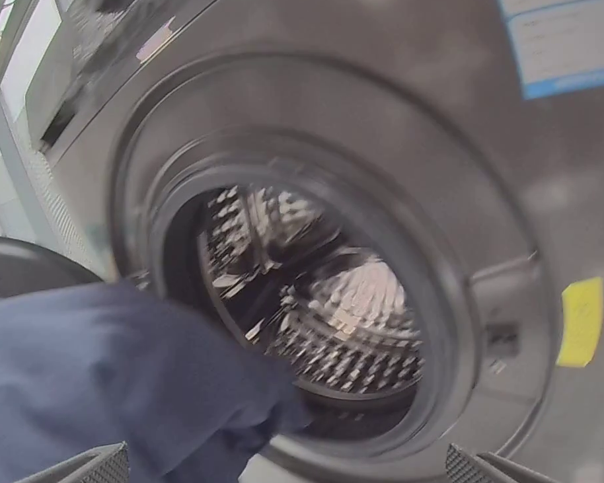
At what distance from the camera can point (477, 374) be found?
212 millimetres

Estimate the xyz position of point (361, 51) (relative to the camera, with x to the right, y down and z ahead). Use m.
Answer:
(0.032, -0.099, 0.166)

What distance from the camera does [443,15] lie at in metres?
0.140

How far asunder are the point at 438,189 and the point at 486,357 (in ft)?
0.383

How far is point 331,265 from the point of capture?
0.612 m

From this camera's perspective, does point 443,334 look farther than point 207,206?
No

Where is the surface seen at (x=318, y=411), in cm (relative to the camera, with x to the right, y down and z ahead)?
(2.2, 20.9, 39.1)

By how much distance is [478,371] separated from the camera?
21.1 cm

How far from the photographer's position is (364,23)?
0.159m

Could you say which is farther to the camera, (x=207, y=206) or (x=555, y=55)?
(x=207, y=206)

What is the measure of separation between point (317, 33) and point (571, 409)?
277mm

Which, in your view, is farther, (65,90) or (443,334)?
(65,90)

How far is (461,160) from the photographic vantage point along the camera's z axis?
0.167m

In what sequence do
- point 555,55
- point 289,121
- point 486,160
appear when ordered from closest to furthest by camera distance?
point 555,55, point 486,160, point 289,121

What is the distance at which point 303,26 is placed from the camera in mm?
173

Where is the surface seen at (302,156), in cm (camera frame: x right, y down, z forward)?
(0.1, -5.5, 21.7)

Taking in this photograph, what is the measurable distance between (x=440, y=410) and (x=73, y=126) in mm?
446

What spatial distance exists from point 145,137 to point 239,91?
11.7 cm

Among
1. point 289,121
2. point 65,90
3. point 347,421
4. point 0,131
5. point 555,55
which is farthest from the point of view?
point 0,131

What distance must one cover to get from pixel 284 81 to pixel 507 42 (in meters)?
0.122

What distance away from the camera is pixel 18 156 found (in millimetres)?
2005

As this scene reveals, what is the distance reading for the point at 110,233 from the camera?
1.226 feet

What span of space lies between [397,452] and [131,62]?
0.410 metres
